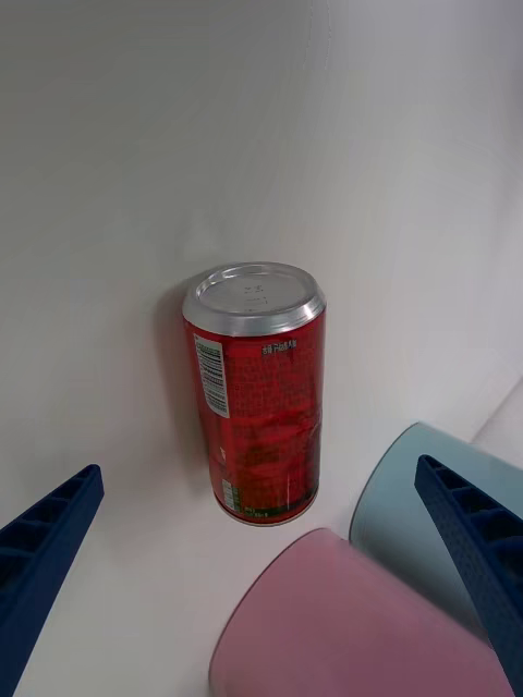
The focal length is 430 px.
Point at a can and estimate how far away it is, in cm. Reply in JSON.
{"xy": [256, 352], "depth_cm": 13.8}
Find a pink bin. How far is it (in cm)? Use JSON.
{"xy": [320, 615], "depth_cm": 27.9}
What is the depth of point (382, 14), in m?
0.186
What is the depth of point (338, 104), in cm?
18.6
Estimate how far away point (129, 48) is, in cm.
11.9
